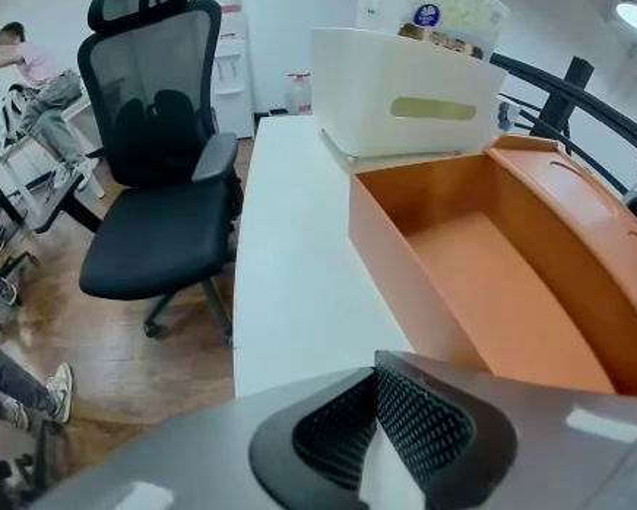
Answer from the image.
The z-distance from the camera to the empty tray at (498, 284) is 12.9 centimetres.
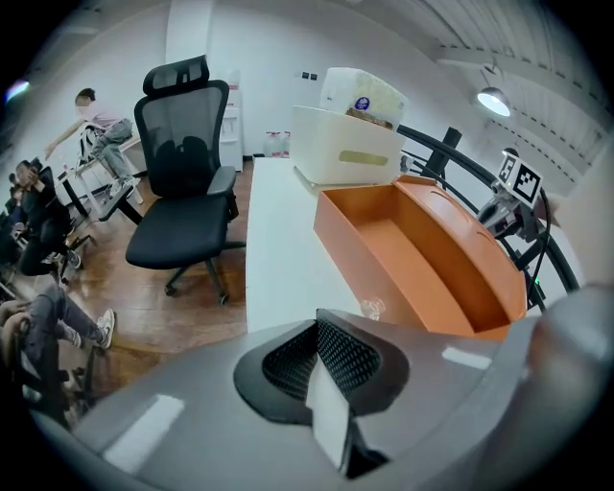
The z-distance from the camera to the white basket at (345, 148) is 19.7 centimetres.
